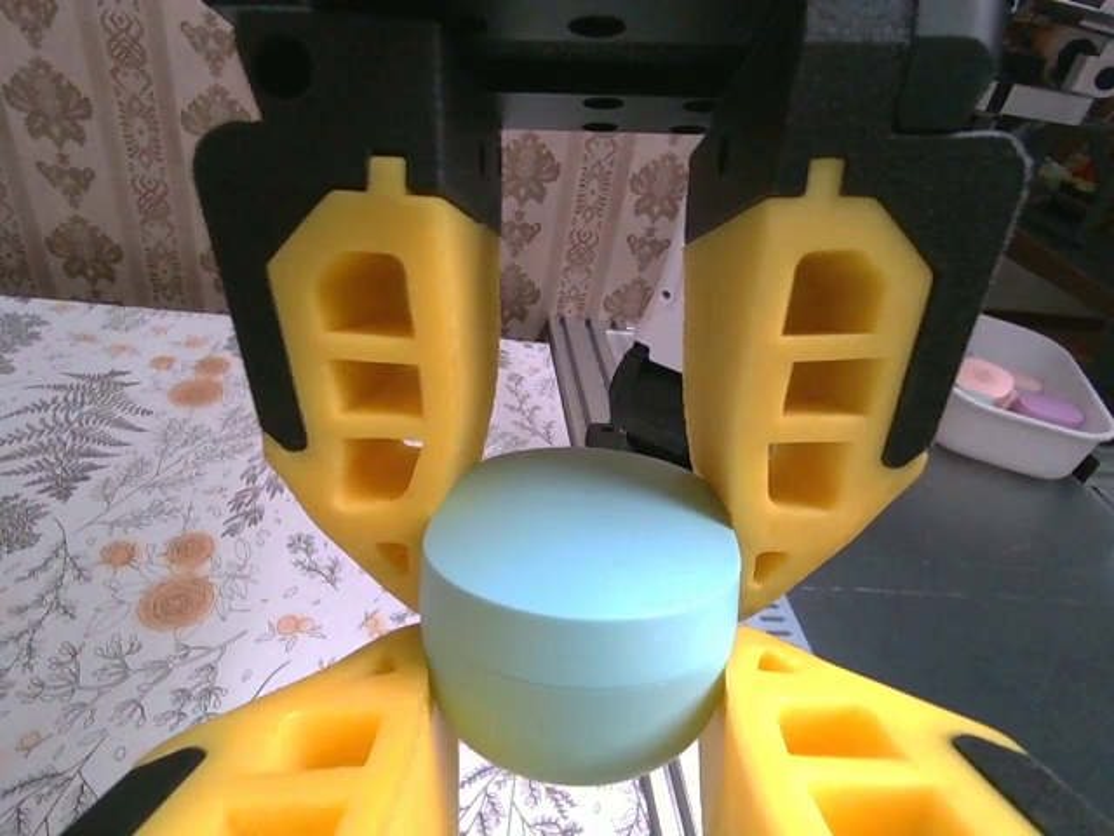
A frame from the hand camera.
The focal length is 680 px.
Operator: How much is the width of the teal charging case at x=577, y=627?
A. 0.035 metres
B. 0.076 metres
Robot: A. 0.035 metres
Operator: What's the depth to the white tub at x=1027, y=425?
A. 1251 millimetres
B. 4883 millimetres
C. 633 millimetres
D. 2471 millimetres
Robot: C. 633 millimetres
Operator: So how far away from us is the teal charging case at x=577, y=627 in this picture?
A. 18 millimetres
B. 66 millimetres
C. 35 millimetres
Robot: B. 66 millimetres
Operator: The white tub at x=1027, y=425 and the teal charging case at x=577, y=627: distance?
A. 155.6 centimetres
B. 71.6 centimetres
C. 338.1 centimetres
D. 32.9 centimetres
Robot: B. 71.6 centimetres
